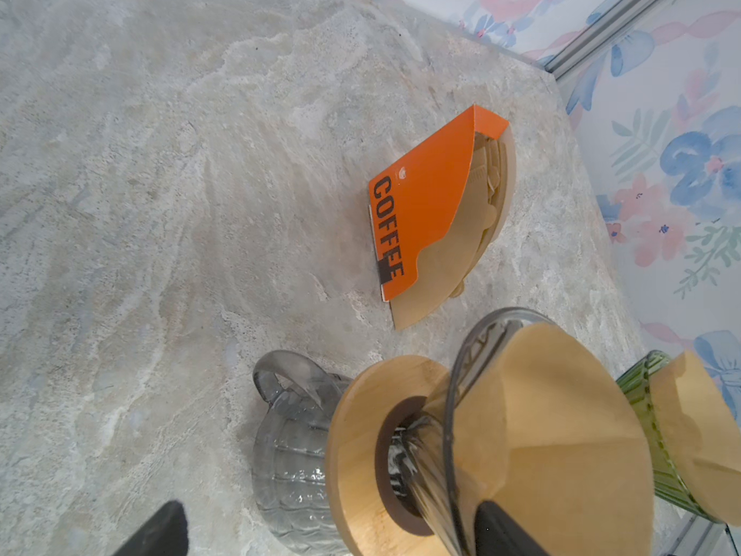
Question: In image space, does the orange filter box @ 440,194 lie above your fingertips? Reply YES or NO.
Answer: YES

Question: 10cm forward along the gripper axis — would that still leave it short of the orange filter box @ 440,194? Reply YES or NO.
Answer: YES

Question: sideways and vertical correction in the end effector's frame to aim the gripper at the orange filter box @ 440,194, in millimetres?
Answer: 86mm to the right / 38mm up

